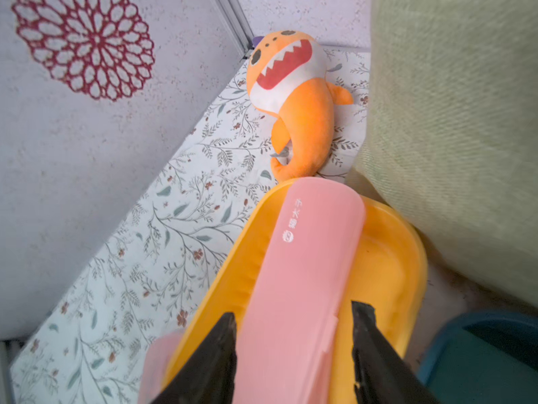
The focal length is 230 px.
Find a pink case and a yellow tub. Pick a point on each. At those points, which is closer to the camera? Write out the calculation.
Pink case: at (286, 334), depth: about 18.9 cm
Yellow tub: at (387, 282), depth: about 22.8 cm
Depths: 18.9 < 22.8
Closer to the camera: pink case
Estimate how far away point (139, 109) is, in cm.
44.3
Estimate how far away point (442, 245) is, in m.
0.164
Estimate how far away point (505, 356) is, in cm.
14.8
